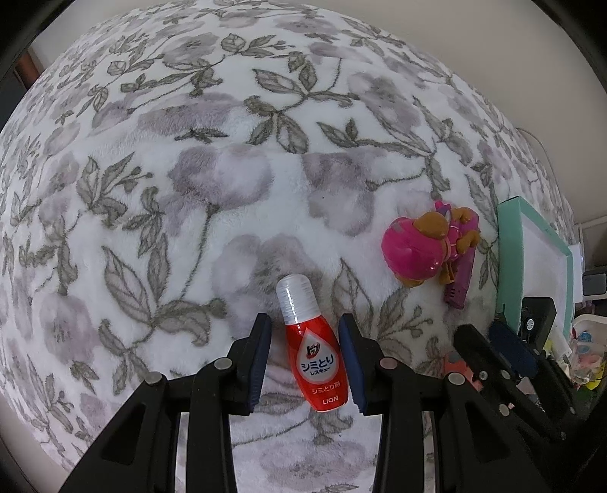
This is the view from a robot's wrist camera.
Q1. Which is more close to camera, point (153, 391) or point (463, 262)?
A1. point (153, 391)

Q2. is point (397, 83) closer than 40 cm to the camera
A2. yes

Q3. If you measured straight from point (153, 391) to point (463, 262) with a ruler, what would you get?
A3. around 19.3 cm

